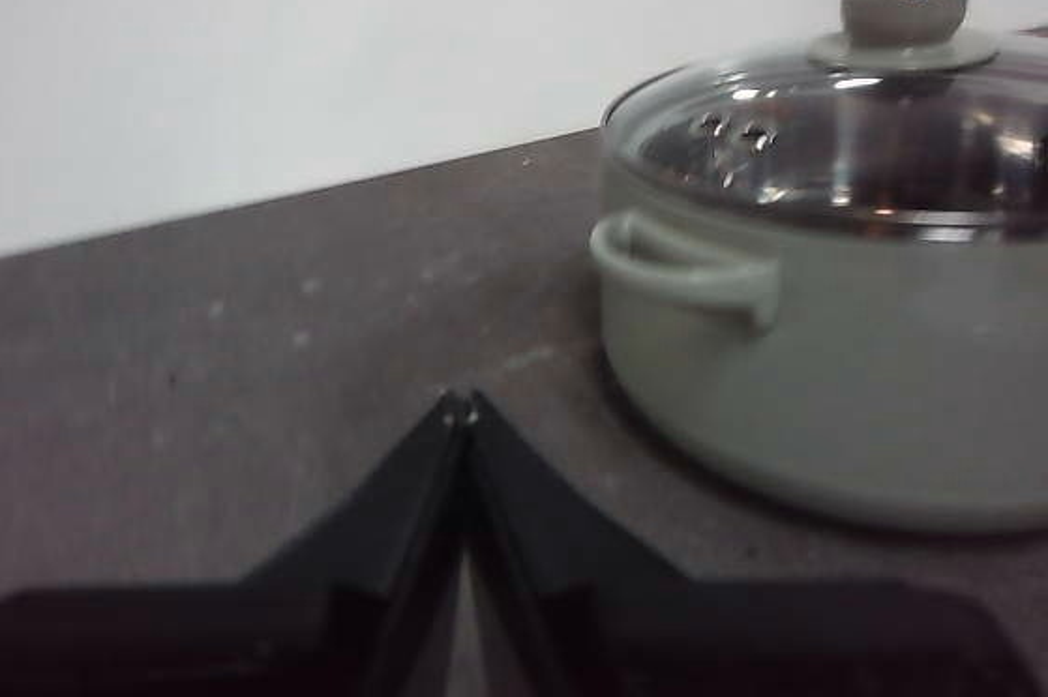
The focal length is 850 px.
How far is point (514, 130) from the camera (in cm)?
80.9
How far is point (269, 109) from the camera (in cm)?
72.1
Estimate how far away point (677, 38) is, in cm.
82.2
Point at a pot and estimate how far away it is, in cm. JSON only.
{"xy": [861, 379], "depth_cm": 28.3}
